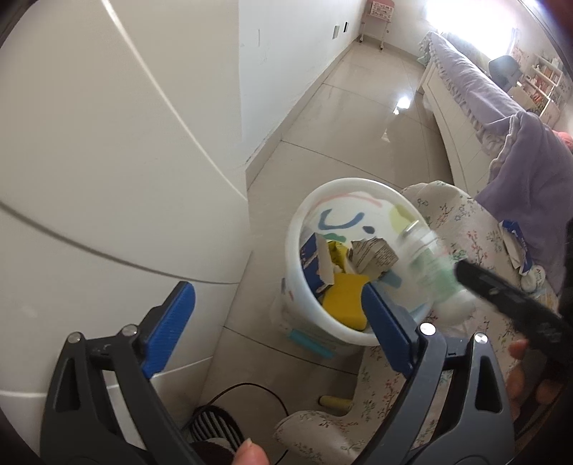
[request] Let me know how far beyond the white bin seen at (311, 304) the yellow sponge seen at (345, 298) sits along the viewing direction.
A) 2.7 inches B) 4.9 inches C) 1.5 inches D) 0.8 inches
[reply] A
[request] What's the distance from my viewpoint to the floor seen at (358, 118)?
A) 33.8 inches B) 55.4 inches
[reply] A
[request] How far from the yellow sponge seen at (345, 298) is the floor seen at (358, 118)?
A) 20.1 inches B) 11.6 inches C) 34.7 inches
[reply] C
[request] How far away from the viewer does pixel (203, 377) sit?
A) 14.5 inches B) 8.6 inches
[reply] A
